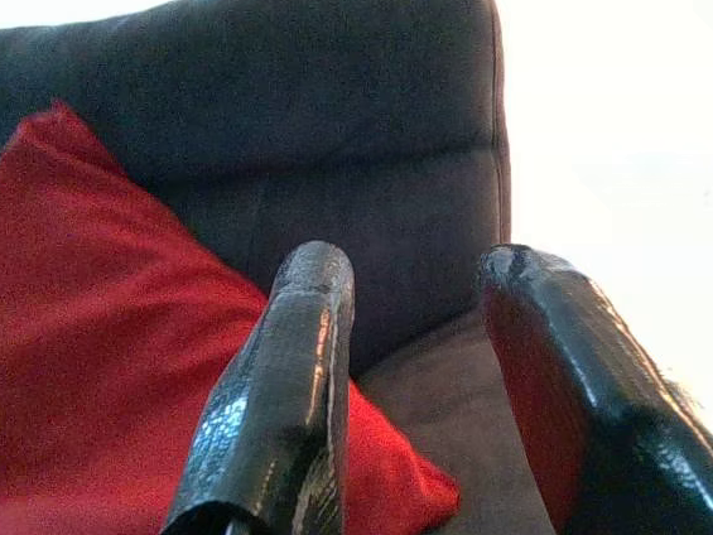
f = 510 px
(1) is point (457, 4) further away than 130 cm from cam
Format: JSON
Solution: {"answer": false}
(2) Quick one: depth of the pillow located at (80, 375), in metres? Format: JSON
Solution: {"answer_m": 0.477}
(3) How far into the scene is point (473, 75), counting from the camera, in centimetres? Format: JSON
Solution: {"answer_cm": 53.0}
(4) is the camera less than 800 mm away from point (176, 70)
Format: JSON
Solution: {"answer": true}
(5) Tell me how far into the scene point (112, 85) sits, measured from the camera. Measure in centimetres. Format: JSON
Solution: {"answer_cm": 55.7}
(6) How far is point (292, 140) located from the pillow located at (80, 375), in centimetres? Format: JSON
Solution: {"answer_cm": 31.2}
